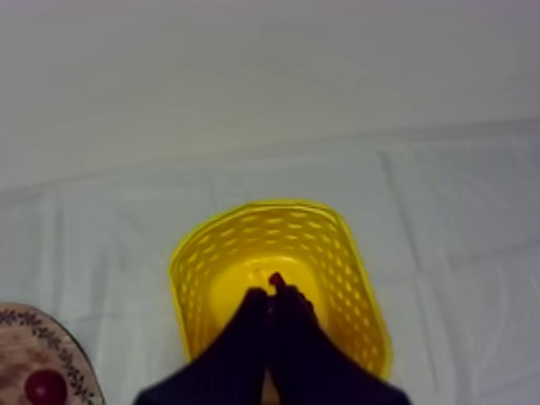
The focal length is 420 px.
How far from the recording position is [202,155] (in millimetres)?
554

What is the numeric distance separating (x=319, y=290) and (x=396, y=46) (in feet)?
0.967

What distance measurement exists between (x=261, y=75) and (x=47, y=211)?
0.340 m

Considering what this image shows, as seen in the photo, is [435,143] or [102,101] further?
[435,143]

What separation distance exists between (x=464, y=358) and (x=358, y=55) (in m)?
0.373

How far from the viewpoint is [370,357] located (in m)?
0.369

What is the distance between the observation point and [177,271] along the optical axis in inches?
15.19

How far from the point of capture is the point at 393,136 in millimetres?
575

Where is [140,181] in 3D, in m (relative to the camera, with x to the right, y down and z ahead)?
(-0.173, -0.028, 0.542)

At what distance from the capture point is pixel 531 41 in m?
0.451

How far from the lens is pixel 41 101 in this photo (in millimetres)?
423

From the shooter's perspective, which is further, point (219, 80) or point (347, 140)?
point (347, 140)

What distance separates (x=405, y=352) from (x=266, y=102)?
335mm

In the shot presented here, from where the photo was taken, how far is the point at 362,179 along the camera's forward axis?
54.2cm

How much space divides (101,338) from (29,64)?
318 millimetres

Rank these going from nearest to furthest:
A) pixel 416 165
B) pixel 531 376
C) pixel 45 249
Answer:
pixel 531 376
pixel 45 249
pixel 416 165

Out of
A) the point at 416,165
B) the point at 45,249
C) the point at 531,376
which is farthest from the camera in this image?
the point at 416,165

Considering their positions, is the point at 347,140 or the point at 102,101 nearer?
the point at 102,101

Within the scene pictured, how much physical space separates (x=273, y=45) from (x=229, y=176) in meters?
0.188

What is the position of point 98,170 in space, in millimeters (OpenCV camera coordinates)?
(-236, -44, 544)

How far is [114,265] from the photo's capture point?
48.7cm

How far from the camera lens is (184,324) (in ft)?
1.176

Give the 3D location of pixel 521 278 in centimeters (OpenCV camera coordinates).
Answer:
(32.8, 10.0, 47.2)
